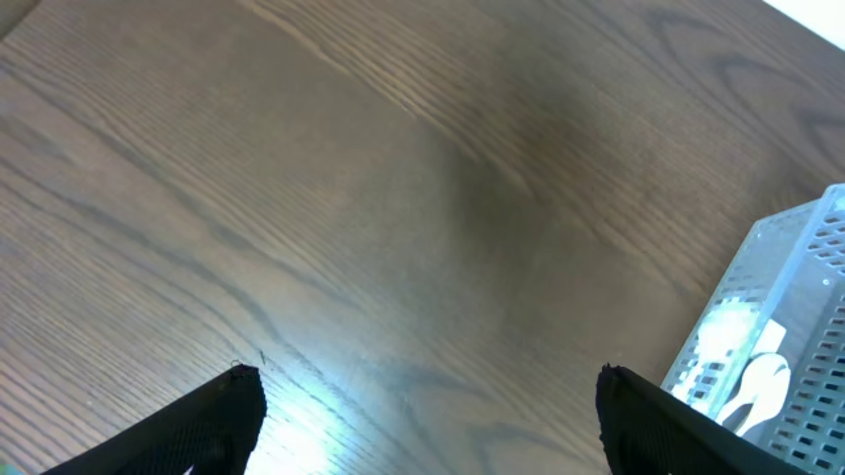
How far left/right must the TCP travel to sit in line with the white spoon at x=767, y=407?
0.311 meters right.
